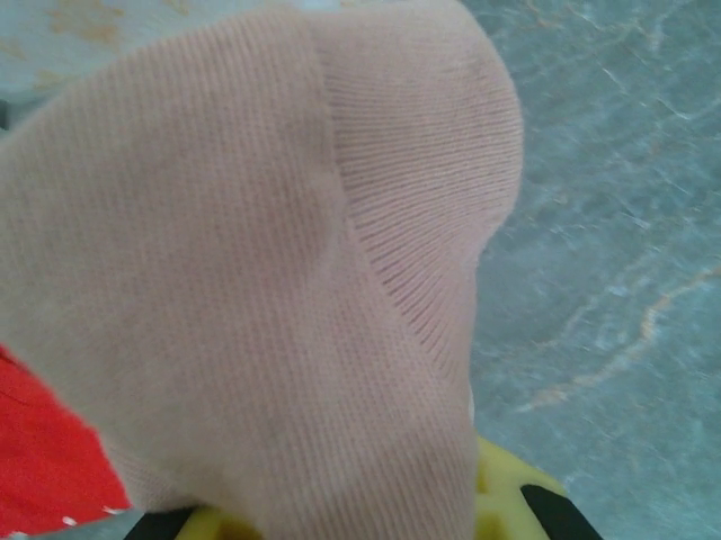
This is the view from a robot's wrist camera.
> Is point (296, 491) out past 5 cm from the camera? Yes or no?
yes
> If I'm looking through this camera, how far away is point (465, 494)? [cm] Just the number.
6.6
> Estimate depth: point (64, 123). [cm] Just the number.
5.8
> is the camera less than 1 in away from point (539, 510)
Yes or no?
no
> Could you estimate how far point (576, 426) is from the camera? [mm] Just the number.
276
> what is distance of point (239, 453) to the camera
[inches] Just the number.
2.5
